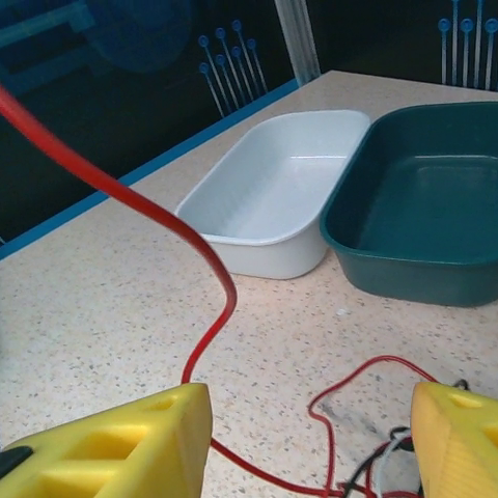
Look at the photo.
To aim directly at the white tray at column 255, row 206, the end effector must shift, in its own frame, down.
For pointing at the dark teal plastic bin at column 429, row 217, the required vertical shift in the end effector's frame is down.
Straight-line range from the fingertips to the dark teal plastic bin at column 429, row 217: 34.6 cm.
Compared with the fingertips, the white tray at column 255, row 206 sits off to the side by 6.4 cm left.
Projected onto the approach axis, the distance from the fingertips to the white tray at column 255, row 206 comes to 40.8 cm.
